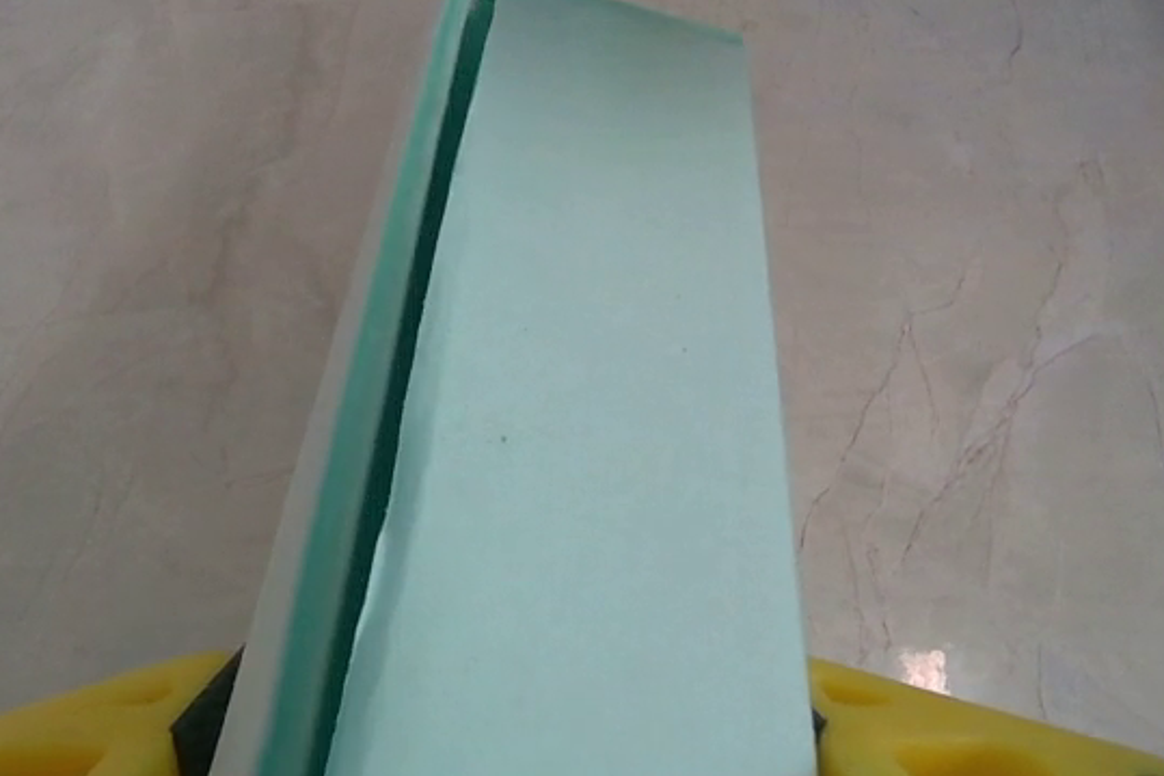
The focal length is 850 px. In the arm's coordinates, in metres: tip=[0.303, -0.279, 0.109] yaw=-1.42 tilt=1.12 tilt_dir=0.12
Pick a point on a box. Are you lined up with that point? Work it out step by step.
Box: pixel (566, 506)
Where the gripper would land if lowered straight down: (495, 697)
Gap right in the image ≈ 0.004 m
Gap up in the image ≈ 0.004 m
Image right, in the arm's axes = (cos(yaw), sin(yaw)) = (cos(-1.42), sin(-1.42)) = (0.150, -0.989)
Image up, in the arm's axes = (-sin(yaw), cos(yaw)) = (0.989, 0.150)
Move = gap right · image right + gap up · image up = 0.004 · (0.150, -0.989) + 0.004 · (0.989, 0.150) = (0.005, -0.003) m
Target = tip + move = (0.303, -0.279) + (0.005, -0.003) = (0.308, -0.282) m
Length of the move = √(0.005² + (-0.003)²) = 0.006 m
Lined up (within 0.02 m)? 0.006 < 0.02, so yes
